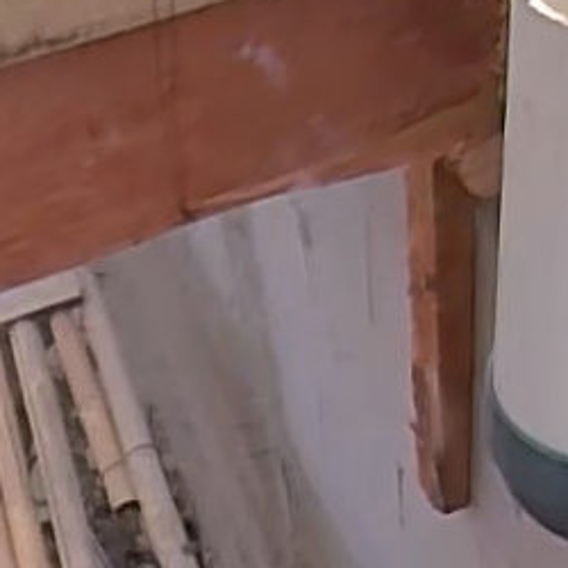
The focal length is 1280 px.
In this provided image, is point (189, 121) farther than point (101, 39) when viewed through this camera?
Yes

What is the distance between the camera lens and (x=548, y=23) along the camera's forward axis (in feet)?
1.176

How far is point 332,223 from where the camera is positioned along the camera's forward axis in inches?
65.16

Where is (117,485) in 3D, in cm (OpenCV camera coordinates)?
(-30.5, 36.5, 238.9)

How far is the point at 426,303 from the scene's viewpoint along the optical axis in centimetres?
114.8

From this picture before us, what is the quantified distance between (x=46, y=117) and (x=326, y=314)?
108.0 cm

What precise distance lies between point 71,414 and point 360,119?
173.1 cm

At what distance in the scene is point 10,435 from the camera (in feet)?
8.404

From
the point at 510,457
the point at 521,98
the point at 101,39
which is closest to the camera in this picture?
the point at 521,98

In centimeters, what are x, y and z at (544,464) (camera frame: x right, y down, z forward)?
(10.0, 6.9, 50.0)

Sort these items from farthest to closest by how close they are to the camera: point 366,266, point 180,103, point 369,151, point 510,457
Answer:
point 366,266 > point 369,151 > point 180,103 > point 510,457

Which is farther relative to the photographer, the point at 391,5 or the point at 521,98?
the point at 391,5

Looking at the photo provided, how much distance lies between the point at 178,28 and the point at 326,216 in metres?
0.936

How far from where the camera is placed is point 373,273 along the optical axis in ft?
5.449

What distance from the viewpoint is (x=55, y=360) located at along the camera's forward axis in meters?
2.623

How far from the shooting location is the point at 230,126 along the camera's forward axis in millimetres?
834

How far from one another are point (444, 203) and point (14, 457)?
5.663 ft

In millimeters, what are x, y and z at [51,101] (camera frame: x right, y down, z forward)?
(-138, -108, 753)

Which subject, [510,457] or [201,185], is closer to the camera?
[510,457]

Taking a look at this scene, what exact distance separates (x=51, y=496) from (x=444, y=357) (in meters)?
1.406

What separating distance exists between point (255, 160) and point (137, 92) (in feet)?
0.415

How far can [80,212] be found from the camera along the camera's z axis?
2.732ft

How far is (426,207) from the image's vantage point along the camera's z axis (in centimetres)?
102.7
